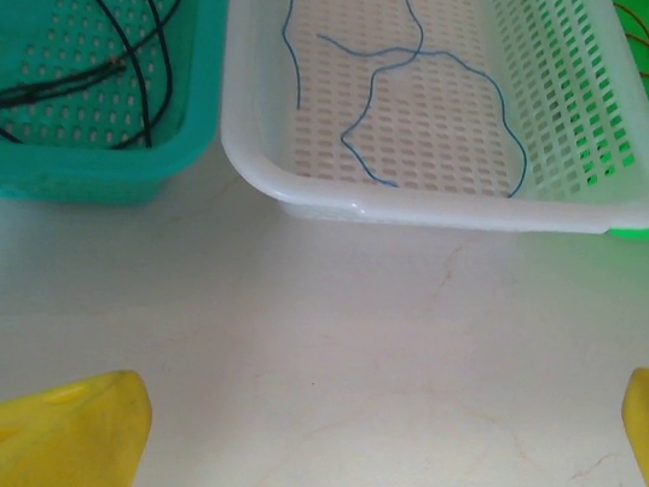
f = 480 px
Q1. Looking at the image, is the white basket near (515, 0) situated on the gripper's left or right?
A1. With respect to the fingers, the white basket near (515, 0) is located on the right.

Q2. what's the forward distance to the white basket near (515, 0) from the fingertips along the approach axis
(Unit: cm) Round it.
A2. The fingertips would draw level with the white basket near (515, 0) after a forward move of 40 cm.

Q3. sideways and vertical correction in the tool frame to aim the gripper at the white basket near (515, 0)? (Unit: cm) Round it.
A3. To center the white basket near (515, 0) on the tool axis, the gripper moves 12 cm right and 6 cm up.

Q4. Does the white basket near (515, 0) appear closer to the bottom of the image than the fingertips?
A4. No.

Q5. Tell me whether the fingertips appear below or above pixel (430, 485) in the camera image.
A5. The fingertips appear above pixel (430, 485) in the camera image.

